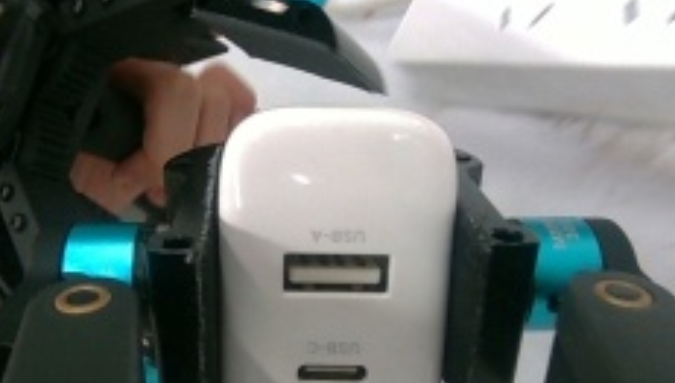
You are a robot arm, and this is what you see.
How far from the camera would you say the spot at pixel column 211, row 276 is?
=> ~9.0 centimeters
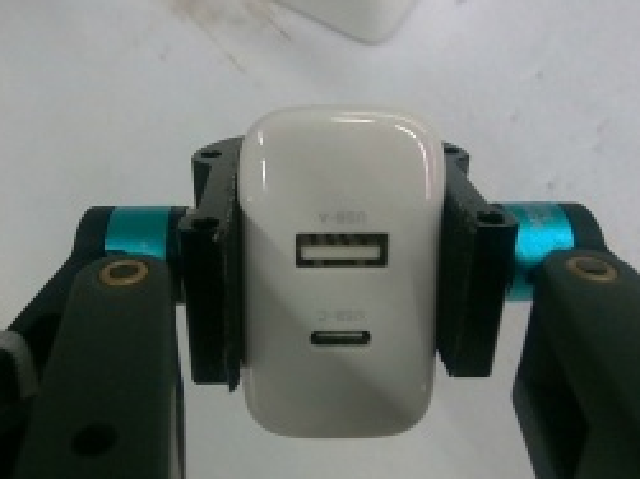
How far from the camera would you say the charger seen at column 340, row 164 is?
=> ~9.3 centimeters
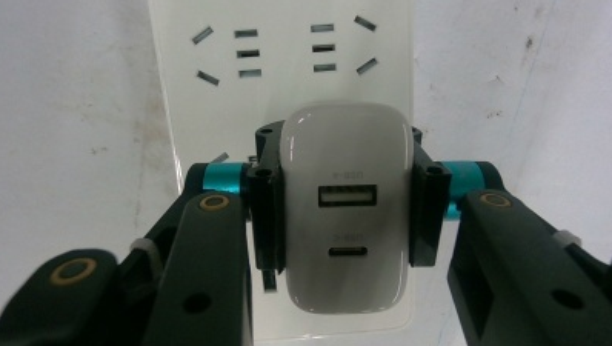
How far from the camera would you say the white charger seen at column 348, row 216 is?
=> ~8.5 centimeters
